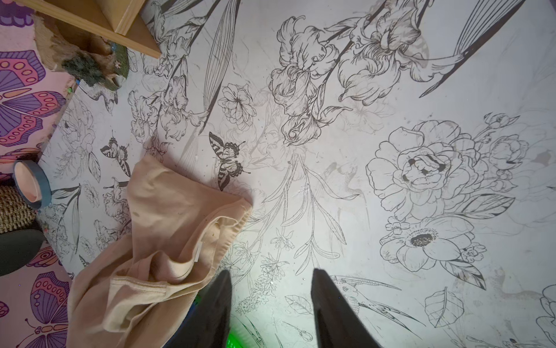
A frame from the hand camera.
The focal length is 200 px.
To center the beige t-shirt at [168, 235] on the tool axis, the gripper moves 16 cm left and 13 cm down.
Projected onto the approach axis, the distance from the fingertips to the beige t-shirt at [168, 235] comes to 17 cm.
